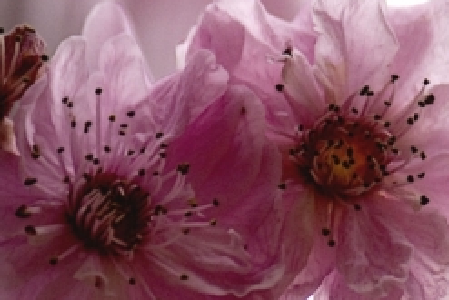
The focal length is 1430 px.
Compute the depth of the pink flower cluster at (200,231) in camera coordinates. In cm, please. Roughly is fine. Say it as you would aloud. eleven centimetres
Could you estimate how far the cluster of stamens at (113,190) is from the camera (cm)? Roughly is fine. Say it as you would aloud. eleven centimetres
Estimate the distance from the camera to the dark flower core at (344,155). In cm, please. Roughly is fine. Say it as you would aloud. twelve centimetres
